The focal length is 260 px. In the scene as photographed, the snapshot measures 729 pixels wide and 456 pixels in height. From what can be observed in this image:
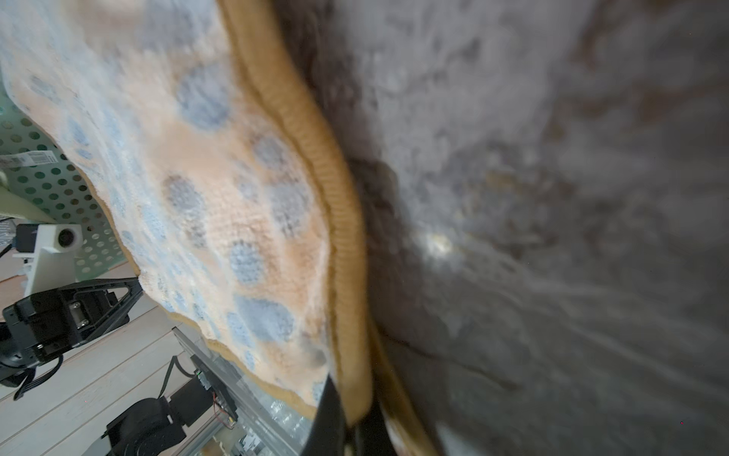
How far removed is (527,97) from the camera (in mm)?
35

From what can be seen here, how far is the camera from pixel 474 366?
0.061 m

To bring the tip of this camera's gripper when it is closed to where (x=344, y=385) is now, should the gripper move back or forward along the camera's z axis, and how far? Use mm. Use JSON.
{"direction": "back", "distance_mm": 24}

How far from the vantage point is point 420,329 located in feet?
0.223

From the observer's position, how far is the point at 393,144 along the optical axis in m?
0.050

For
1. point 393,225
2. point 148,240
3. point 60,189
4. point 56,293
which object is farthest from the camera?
point 60,189

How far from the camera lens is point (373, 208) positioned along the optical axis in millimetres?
61

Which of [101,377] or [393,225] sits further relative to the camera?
[101,377]

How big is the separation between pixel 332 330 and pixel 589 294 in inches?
2.13

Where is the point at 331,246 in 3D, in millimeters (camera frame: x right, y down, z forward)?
(-4, 5, 64)

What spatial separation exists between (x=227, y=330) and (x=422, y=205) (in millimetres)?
131

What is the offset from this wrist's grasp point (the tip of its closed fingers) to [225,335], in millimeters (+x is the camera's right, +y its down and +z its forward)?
(-70, 11, 56)

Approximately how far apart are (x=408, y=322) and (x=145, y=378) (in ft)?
2.924

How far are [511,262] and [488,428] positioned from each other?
0.160 ft

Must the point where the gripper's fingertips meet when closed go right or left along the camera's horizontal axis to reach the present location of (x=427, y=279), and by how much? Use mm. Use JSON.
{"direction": "right", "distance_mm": 20}

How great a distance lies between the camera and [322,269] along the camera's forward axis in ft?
0.223

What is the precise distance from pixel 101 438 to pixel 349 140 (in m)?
0.604

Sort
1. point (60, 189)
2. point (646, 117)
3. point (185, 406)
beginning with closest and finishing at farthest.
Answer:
point (646, 117) → point (60, 189) → point (185, 406)

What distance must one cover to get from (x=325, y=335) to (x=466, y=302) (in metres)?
0.042

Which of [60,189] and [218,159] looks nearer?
[218,159]

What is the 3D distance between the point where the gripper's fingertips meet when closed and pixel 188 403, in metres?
0.505

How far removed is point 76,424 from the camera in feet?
1.911

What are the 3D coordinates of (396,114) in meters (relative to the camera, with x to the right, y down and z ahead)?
(0.009, -0.019, 0.047)

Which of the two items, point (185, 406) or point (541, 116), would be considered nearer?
point (541, 116)

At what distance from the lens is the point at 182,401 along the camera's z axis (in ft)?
1.443

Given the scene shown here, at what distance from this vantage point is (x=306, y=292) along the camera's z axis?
0.252 feet

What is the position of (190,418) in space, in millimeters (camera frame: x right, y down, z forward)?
(-268, 314, 437)
